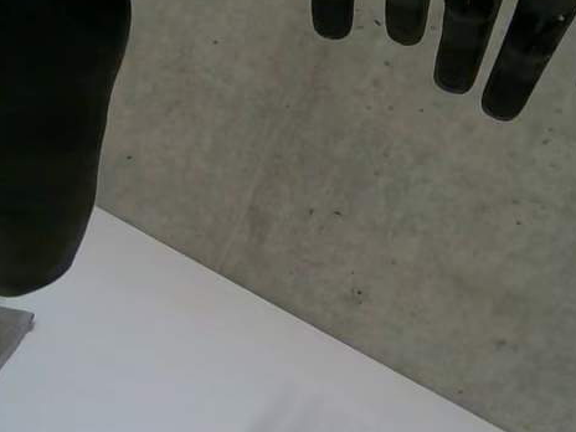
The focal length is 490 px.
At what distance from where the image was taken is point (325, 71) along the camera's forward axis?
0.68 m

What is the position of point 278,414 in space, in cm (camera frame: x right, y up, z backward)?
(-0.9, -20.0, -49.2)

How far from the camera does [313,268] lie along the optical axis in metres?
0.72

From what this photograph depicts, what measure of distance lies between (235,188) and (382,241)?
23.4cm

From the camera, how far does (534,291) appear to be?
623 millimetres

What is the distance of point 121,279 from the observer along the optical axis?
2.034ft

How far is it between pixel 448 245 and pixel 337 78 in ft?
0.90

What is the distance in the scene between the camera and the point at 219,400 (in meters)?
0.48

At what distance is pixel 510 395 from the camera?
645 mm

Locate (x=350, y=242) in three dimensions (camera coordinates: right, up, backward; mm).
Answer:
(90, -38, -695)

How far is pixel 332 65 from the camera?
2.224 feet

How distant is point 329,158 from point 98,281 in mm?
342

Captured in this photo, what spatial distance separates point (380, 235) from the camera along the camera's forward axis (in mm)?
681

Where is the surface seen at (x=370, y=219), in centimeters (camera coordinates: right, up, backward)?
(11.6, -0.4, -68.3)

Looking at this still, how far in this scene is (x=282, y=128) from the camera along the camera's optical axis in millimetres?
710

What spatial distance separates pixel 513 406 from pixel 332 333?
26.6cm

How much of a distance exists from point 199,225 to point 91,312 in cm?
26.5

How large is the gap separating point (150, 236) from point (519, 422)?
60.8 centimetres
